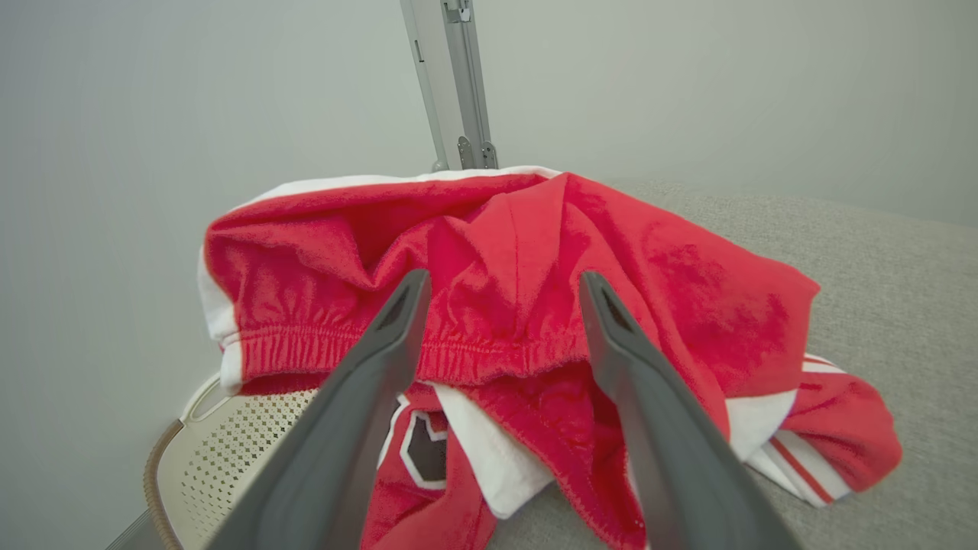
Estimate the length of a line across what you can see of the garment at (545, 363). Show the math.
True span ≈ 13.7 cm
Edges: (487, 504), (616, 192)
Span in the image = √((616 - 487)² + (504 - 192)²) = 338 px
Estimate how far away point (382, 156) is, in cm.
63.4
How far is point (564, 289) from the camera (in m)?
0.14
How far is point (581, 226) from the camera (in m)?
0.16
